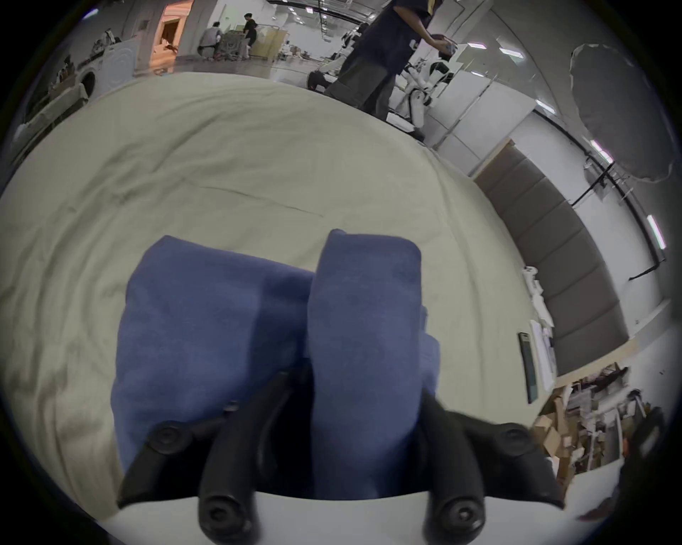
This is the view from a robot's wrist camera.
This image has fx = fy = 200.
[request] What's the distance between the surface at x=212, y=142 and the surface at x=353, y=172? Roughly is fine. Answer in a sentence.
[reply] The distance separating the surface at x=212, y=142 and the surface at x=353, y=172 is roughly 219 mm.
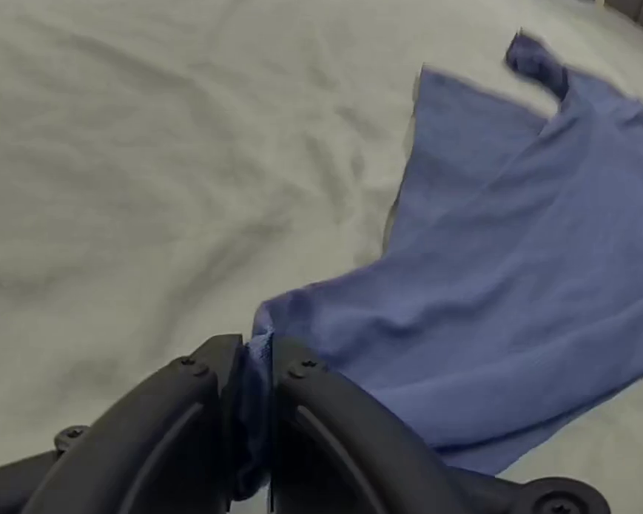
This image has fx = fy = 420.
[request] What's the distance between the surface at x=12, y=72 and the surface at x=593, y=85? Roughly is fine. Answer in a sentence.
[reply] The distance separating the surface at x=12, y=72 and the surface at x=593, y=85 is roughly 647 mm.
